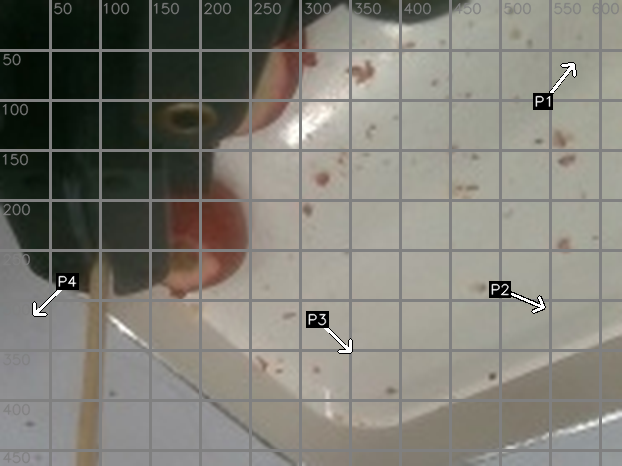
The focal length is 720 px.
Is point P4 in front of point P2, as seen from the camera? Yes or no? No
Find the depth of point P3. About 21.0 cm
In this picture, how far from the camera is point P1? About 15.5 cm
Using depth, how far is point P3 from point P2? About 5.2 cm
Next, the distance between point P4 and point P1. About 16.7 cm
